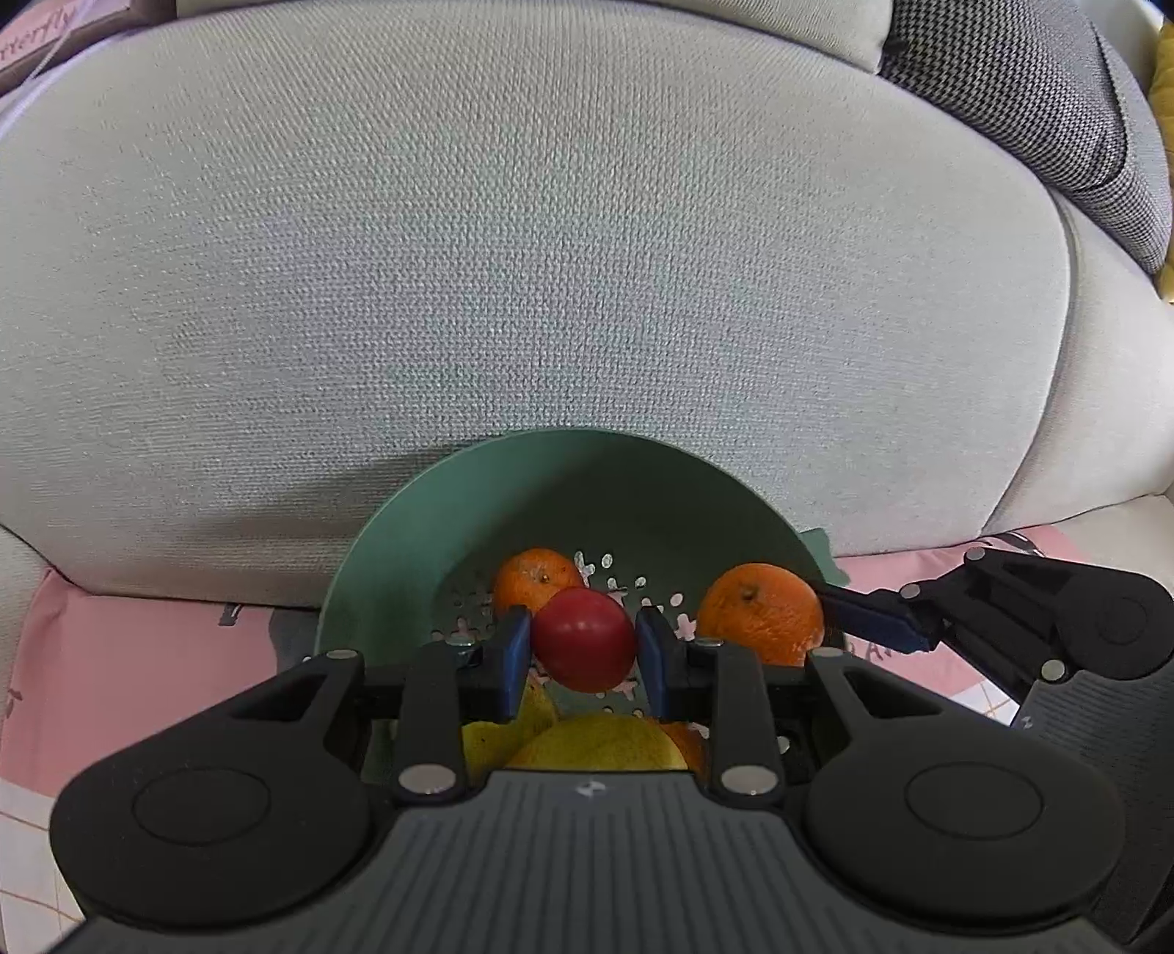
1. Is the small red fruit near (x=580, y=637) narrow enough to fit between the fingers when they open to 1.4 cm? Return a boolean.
False
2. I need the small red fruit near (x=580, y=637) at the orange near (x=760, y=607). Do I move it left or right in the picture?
right
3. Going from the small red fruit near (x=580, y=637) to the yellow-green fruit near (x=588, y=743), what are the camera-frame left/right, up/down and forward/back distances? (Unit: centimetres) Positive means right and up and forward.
[0.2, -4.2, 2.4]
